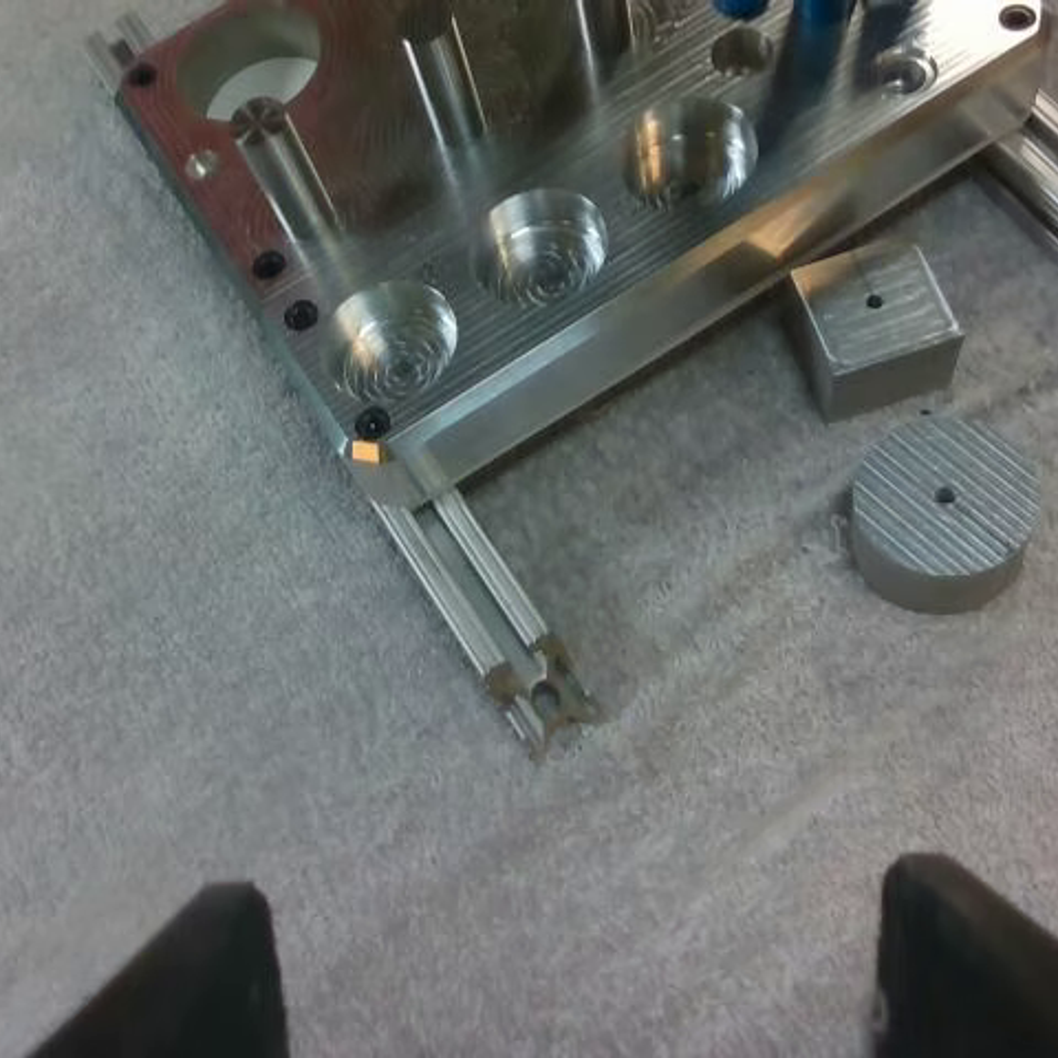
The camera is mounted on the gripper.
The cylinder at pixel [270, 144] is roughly 17mm across.
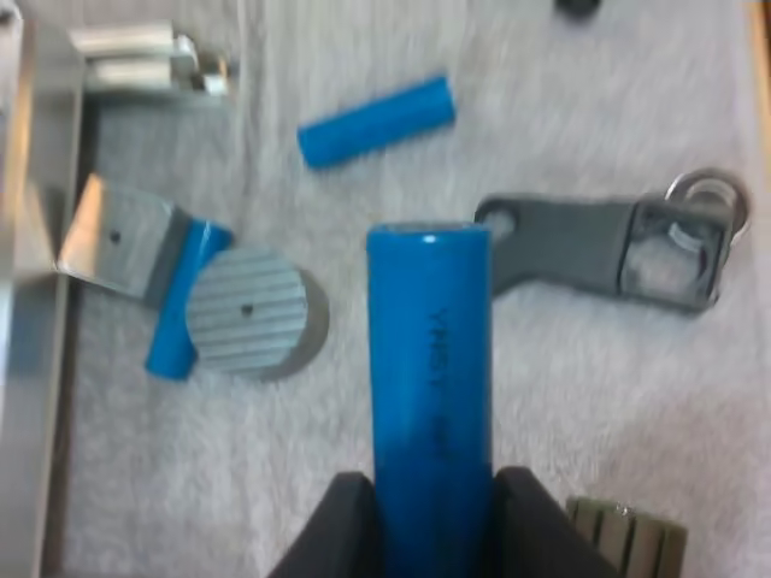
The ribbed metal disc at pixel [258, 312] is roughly 54mm across.
